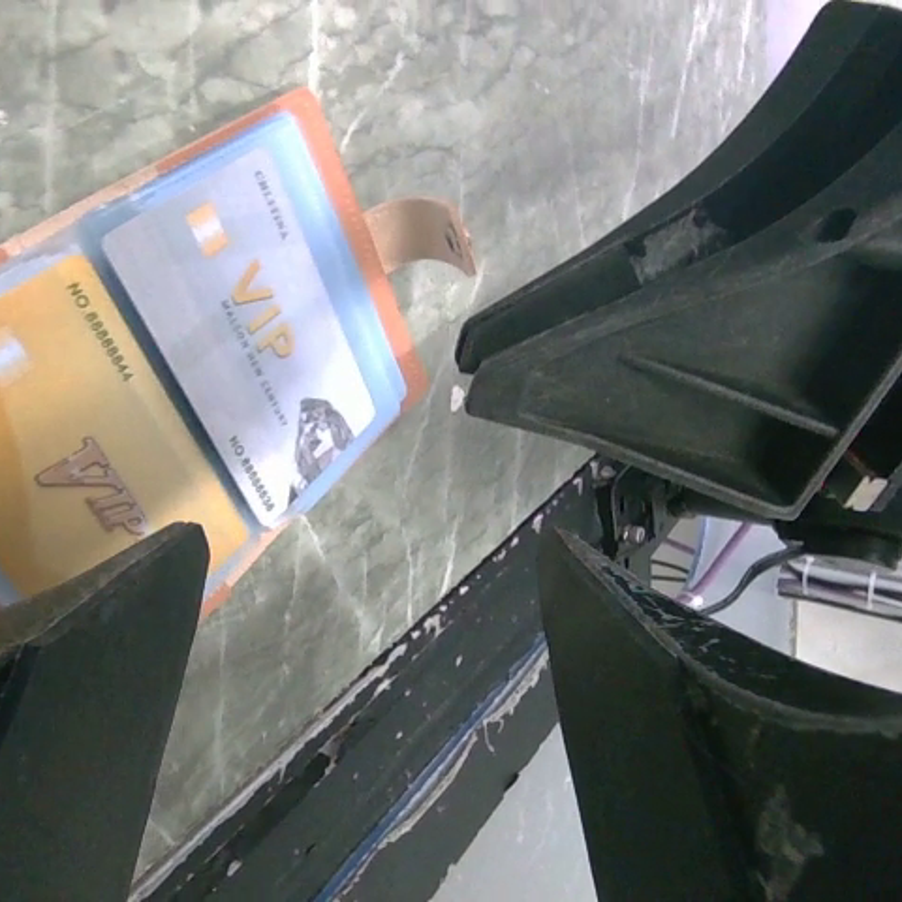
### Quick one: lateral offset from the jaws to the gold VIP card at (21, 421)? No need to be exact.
Around 8 cm to the left.

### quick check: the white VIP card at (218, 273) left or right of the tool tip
My answer: left.

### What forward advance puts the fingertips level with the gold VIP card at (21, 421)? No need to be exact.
2 cm.

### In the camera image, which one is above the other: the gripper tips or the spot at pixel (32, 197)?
In the camera image, the spot at pixel (32, 197) is above the gripper tips.

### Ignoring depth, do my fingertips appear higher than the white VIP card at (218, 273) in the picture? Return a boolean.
False.

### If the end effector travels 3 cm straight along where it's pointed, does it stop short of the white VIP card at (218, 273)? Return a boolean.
true

